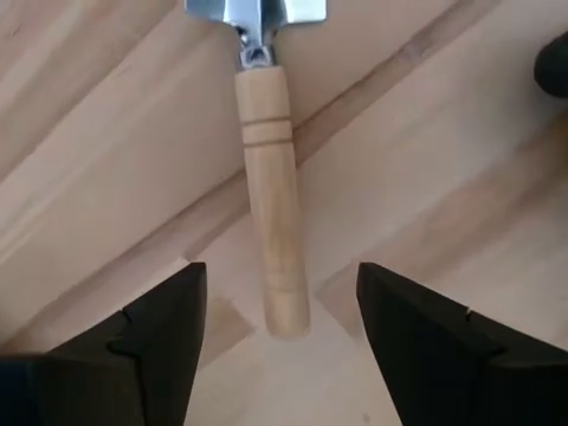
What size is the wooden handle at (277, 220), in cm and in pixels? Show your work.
True size ≈ 9.4 cm
Endpoints: (259, 69), (292, 338)
Size in pixels = sqrt((292 - 259)^2 + (338 - 69)^2) = 271 px
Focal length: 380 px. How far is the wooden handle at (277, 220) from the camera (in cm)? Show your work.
Distance from the camera = focal length * true size / size in pixels = 380 * 9.4 / 271 = 13.2 cm
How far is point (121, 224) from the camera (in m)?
0.154
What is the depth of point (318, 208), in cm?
14.8
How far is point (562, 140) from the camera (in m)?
0.135
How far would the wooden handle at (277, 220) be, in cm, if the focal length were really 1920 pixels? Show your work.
Distance from the camera = focal length * true size / size in pixels = 1920 * 9.4 / 271 = 66.6 cm
